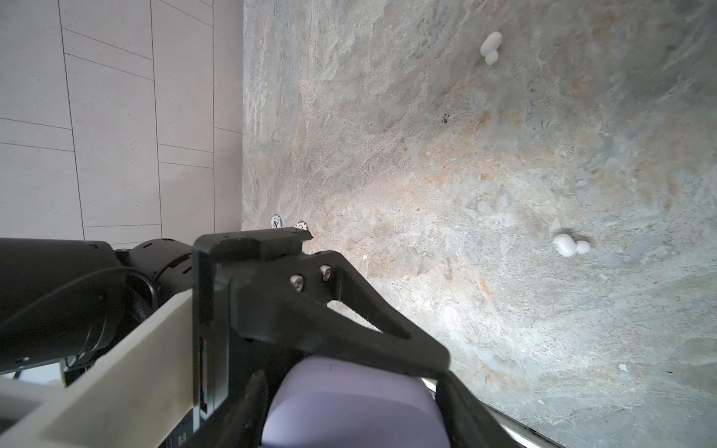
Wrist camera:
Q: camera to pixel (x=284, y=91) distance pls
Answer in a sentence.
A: Looking through the camera, pixel (x=284, y=91) is about 52.0 cm away.
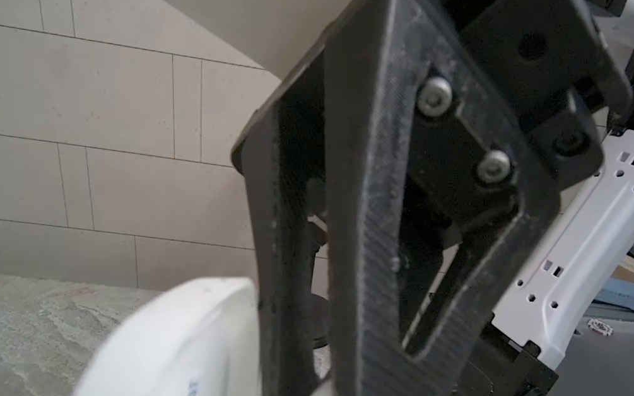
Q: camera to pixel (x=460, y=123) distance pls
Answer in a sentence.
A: Looking through the camera, pixel (x=460, y=123) is about 9.4 cm away.
